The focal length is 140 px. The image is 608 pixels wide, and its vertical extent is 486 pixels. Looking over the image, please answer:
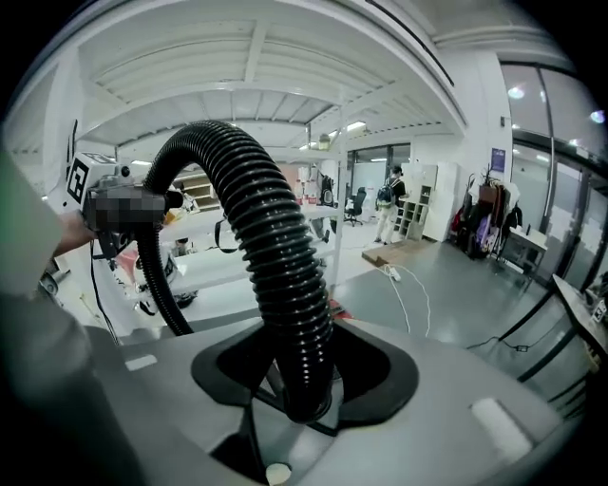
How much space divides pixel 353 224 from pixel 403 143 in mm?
2965

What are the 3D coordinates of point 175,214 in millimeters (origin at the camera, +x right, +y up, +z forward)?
(-1029, 253, 896)

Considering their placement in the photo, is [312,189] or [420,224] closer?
[312,189]

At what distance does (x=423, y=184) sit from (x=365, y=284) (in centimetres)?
295.1

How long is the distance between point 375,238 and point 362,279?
213.6 centimetres

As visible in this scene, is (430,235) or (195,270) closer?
(195,270)

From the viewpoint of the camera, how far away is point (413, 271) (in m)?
1.529

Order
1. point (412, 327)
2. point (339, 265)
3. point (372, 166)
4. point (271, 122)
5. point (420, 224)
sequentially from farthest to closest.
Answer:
point (372, 166) > point (420, 224) > point (339, 265) > point (271, 122) > point (412, 327)

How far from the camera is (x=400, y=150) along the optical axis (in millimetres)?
3464

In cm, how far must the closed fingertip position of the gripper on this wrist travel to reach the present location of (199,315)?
152.6

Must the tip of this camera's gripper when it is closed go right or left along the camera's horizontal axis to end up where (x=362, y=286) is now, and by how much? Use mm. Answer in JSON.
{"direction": "right", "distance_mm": 594}

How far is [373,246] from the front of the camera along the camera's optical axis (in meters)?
2.851

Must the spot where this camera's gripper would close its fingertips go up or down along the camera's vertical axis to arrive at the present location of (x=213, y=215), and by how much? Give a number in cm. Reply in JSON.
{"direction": "up", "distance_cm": 29.3}

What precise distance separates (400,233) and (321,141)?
332.7 centimetres

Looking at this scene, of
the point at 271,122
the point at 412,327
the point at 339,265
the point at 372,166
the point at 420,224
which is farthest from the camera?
the point at 372,166

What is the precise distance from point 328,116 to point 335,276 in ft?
12.179

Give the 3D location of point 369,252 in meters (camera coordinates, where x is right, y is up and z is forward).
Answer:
(1.160, -0.113, 2.432)

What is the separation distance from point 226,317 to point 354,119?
4326mm

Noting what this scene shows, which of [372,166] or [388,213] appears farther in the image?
[372,166]

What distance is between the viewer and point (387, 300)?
116.0 cm

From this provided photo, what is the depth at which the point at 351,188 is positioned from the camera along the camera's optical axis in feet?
18.494

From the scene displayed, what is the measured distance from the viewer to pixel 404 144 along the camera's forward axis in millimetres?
3232

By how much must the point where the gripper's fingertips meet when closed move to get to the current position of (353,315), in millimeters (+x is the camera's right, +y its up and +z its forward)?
(403, -508, 940)

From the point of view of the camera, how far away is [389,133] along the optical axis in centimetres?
318.6

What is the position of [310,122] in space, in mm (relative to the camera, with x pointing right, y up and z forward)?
(61, 1291, 1226)

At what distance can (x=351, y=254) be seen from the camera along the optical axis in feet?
8.466

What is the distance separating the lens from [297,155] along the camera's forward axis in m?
0.829
